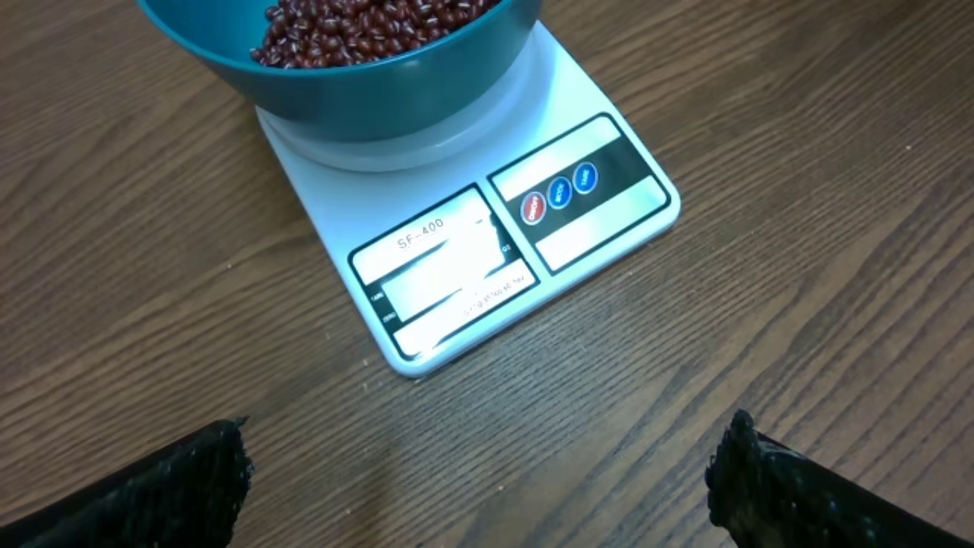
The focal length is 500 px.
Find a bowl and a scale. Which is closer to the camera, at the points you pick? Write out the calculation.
Bowl: pixel (373, 101), depth ≈ 17.2 cm
Scale: pixel (475, 212), depth ≈ 22.6 cm
Depths: 17.2 < 22.6
Answer: bowl
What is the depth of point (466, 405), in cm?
21.5
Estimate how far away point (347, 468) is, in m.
0.209
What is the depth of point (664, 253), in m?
0.234
